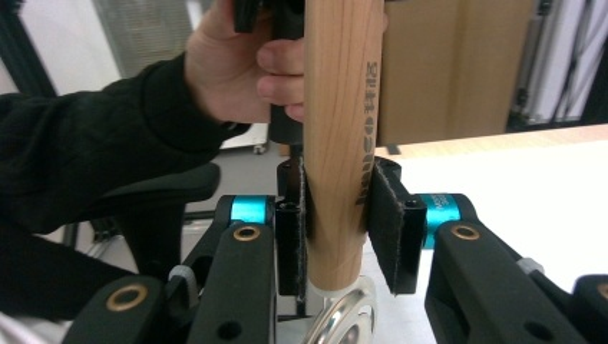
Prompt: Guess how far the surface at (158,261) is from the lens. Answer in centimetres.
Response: 41.8 centimetres

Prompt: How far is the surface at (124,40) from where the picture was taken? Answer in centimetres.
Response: 194.3 centimetres

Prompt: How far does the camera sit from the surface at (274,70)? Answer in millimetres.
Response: 189 millimetres

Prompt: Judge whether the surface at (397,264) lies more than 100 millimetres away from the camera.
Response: No

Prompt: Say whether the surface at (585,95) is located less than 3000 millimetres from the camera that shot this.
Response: Yes

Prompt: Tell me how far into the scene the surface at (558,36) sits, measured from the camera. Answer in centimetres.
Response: 163.1 centimetres

